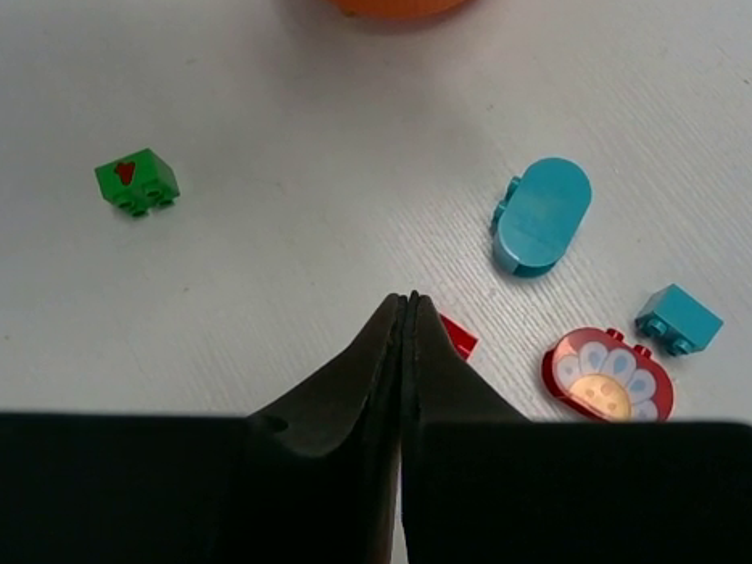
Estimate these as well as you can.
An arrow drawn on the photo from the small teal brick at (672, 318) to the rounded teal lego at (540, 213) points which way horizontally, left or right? Left.
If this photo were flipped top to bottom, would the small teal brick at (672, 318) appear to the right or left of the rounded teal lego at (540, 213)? Right.
